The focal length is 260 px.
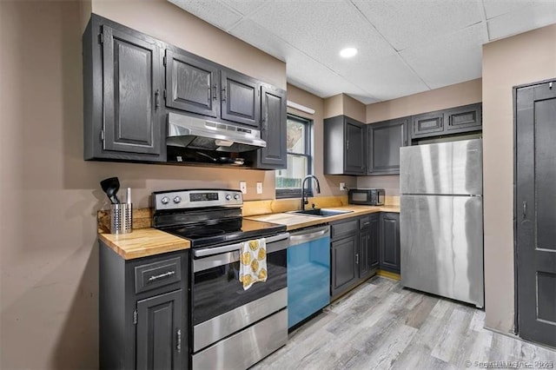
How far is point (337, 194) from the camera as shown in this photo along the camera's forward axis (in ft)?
12.9

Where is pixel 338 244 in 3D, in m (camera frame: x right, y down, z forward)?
(0.63, 0.62, 2.69)

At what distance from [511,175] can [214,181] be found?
2514mm

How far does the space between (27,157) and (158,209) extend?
2.50 ft

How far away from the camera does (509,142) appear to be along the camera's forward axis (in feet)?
7.04

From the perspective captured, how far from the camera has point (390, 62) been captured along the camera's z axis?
2.71m

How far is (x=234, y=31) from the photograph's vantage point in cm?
220

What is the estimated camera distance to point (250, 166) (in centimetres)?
240

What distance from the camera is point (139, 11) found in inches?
67.4

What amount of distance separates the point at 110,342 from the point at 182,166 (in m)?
1.23

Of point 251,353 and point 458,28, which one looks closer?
point 251,353

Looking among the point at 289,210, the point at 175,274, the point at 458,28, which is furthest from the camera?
the point at 289,210

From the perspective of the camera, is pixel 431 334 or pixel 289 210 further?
pixel 289 210

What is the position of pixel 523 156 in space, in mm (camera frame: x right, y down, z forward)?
(1983, -228, 2078)

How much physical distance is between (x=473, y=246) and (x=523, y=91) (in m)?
1.48

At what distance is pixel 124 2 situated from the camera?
5.36 ft

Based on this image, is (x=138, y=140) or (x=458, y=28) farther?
(x=458, y=28)

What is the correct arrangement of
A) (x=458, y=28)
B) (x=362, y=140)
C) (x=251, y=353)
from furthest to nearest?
(x=362, y=140)
(x=458, y=28)
(x=251, y=353)

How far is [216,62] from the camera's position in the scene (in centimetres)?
211

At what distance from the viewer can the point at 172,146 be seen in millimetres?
1964

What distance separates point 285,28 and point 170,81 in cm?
105

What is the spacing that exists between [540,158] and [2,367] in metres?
3.84

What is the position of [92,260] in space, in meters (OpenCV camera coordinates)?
(-1.20, 0.49, 1.67)
